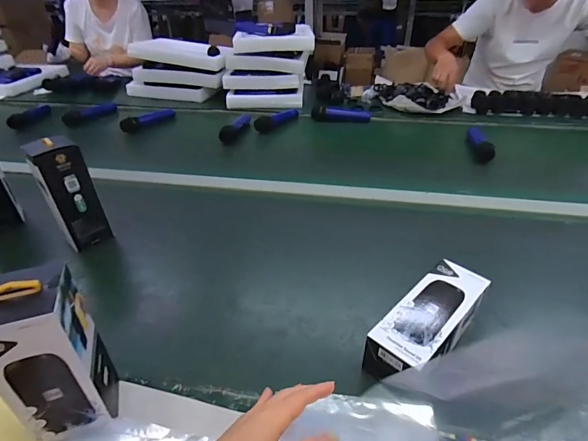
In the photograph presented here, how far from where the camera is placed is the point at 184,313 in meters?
0.92

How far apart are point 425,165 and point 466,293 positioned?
2.913ft

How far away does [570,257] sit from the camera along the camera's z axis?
81.2 centimetres

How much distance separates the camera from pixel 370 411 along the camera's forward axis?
44.3 centimetres

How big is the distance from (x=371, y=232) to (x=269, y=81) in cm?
81.8

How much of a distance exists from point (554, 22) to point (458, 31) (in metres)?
0.35

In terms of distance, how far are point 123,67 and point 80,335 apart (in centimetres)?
193.1

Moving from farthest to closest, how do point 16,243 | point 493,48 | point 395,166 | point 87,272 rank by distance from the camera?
point 493,48 > point 395,166 > point 16,243 > point 87,272

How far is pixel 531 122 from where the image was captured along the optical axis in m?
1.28

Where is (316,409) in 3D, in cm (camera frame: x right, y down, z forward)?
(2.7, 22.5, 44.0)

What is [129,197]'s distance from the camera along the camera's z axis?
78.5 centimetres

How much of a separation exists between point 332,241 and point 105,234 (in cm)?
57.5

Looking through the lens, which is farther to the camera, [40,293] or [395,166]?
[395,166]

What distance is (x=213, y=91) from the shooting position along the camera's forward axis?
1494 millimetres

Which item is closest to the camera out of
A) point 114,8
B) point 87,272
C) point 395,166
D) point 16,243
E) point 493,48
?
point 87,272

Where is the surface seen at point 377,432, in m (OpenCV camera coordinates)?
(0.097, 0.246, 0.428)

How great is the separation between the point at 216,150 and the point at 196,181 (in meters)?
0.55

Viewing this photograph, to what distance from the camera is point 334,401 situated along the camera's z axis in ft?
1.47

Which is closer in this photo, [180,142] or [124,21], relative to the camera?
[180,142]

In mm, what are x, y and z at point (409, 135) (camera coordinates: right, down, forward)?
(421, -312, 1345)

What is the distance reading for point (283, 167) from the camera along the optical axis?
1.34 meters

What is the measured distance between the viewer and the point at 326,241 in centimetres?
104.8

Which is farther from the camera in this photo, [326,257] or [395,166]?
[395,166]
